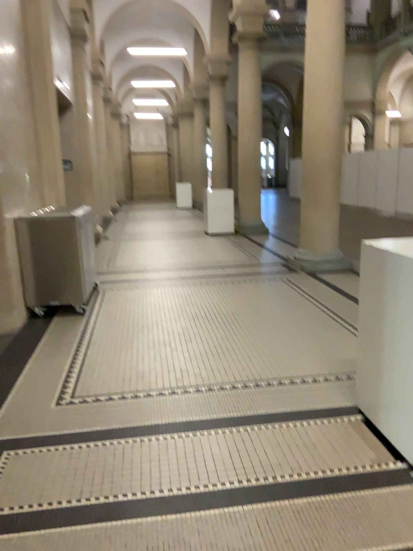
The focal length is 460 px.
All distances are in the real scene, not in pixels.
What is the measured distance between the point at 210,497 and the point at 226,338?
1939 mm

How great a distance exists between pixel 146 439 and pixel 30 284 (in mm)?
2541

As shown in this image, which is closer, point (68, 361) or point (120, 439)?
point (120, 439)

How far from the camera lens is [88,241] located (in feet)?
15.3

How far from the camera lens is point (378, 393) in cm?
239

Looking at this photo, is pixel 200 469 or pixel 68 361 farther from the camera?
pixel 68 361

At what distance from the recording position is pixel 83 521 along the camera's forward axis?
1.88m

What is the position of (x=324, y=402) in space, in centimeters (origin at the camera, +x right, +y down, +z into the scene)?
(70, 77, 275)

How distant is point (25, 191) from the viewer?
4.57 m

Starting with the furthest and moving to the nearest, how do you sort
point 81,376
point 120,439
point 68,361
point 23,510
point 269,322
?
point 269,322 → point 68,361 → point 81,376 → point 120,439 → point 23,510

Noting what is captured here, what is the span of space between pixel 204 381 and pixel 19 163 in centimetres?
285

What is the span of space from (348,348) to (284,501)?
184 cm

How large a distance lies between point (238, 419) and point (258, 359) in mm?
858

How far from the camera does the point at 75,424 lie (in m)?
2.61

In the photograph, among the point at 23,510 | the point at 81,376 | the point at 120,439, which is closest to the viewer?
the point at 23,510

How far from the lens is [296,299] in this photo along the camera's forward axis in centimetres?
492

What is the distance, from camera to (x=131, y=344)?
3.78 m

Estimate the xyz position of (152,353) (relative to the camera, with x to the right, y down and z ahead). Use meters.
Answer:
(-0.43, 0.62, 3.60)

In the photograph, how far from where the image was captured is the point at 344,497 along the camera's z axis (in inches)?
78.0

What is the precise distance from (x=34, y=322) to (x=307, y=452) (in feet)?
10.1

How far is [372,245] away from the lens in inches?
92.9

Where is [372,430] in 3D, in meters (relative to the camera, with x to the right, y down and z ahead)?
(0.88, 0.84, 2.47)
